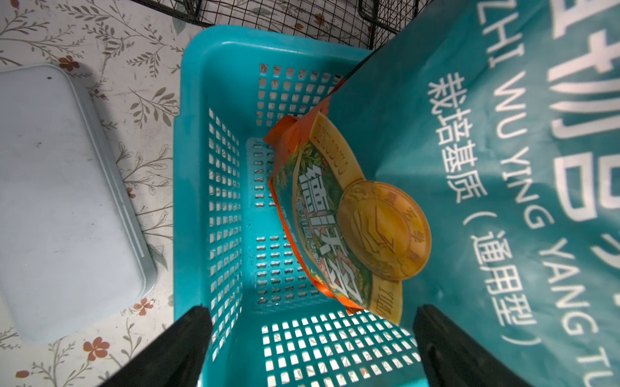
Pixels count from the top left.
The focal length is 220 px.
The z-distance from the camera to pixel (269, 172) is 25 cm.
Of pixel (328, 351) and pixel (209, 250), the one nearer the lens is pixel (209, 250).
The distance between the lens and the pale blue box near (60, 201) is 17 cm.
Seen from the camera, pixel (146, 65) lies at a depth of 23 cm.
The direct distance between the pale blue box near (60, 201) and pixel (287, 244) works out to 20 cm.
